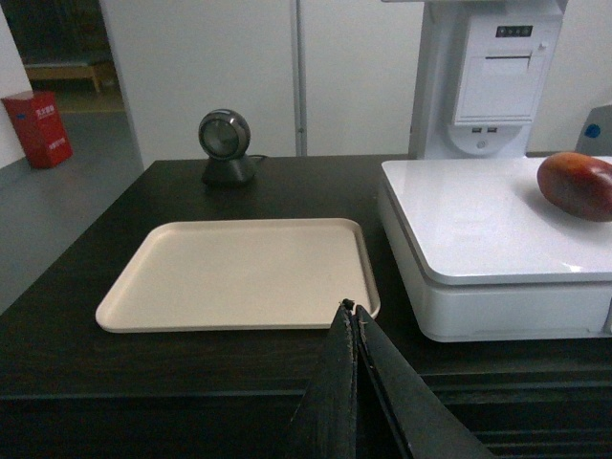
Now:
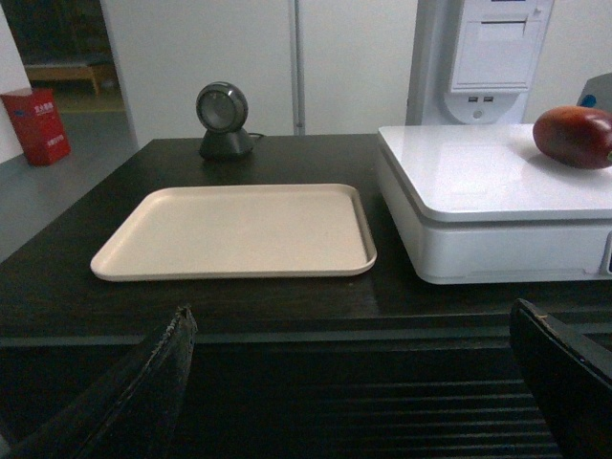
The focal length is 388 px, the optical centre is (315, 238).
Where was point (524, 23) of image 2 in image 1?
[529, 58]
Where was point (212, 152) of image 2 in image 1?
[215, 179]
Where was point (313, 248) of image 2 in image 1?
[316, 293]
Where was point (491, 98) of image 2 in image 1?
[495, 129]
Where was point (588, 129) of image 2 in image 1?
[593, 183]
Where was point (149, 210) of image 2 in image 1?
[153, 249]
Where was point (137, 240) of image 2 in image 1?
[141, 283]
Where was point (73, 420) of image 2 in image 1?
on the gripper
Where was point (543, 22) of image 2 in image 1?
[548, 57]
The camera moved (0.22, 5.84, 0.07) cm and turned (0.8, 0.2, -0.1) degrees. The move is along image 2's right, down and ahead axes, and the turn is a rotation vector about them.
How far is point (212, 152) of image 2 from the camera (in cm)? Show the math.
Same point in image 1: (215, 179)
Lens distortion: small
Corrected for the turn = (215, 179) rotated by (-0.8, -0.2, 0.1) degrees = (214, 184)
Parallax in y = 184 - 152 = 32 px
Pixels from centre = 184 - 238 = -54 px
Depth = (focal length * move down - pixels from centre * move ahead) / parallax = (388 * 5.84 - (-54) * 0.07) / 32 = (2265.92 - (-3.78)) / 32 = 2269.7 / 32 = 70.9 cm
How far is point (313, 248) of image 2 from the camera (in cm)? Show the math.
Same point in image 1: (316, 293)
Lens distortion: small
Corrected for the turn = (316, 293) rotated by (-0.8, -0.2, 0.1) degrees = (315, 299)
Parallax in y = 299 - 248 = 51 px
Pixels from centre = 299 - 238 = 61 px
Depth = (focal length * move down - pixels from centre * move ahead) / parallax = (388 * 5.84 - 61 * 0.07) / 51 = (2265.92 - 4.27) / 51 = 2261.65 / 51 = 44.3 cm
